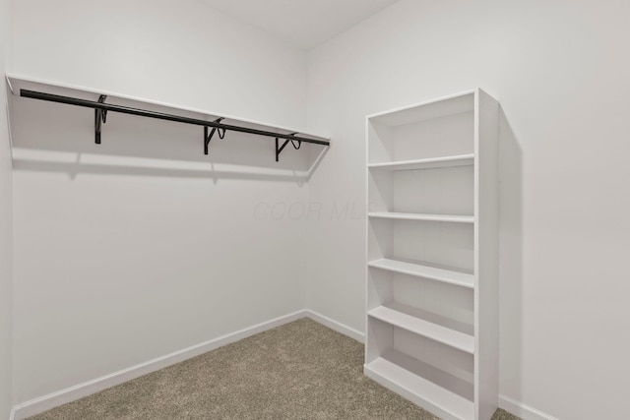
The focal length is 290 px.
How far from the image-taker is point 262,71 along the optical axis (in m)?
2.54

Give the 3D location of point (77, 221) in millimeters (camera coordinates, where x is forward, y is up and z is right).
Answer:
(1693, -69, -1384)

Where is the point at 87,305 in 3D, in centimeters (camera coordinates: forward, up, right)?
(173, -57, -135)

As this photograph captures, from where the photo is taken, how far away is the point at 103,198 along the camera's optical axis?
70.0 inches

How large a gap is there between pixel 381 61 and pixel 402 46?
184mm

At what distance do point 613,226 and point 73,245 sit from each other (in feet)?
9.14

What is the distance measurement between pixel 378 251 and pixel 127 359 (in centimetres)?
180

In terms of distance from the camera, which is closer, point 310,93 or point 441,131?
point 441,131

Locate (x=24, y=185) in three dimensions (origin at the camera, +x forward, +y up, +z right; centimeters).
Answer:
(154, 13, -154)

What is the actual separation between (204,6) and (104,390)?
2.69 m

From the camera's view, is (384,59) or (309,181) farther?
(309,181)

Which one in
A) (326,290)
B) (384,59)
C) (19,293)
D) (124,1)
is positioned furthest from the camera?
(326,290)

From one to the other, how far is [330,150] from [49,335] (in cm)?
230

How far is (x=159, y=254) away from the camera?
2002 millimetres

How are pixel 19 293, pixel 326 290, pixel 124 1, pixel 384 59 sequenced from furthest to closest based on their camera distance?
pixel 326 290 > pixel 384 59 > pixel 124 1 > pixel 19 293

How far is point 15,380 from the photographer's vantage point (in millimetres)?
1518

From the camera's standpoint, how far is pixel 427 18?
1970 mm

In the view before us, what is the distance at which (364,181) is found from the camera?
7.90 ft

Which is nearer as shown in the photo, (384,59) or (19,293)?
(19,293)

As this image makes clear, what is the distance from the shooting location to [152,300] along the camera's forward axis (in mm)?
1971

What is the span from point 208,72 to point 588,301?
8.91 ft

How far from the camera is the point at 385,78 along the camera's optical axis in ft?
7.30

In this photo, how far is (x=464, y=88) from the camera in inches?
70.8
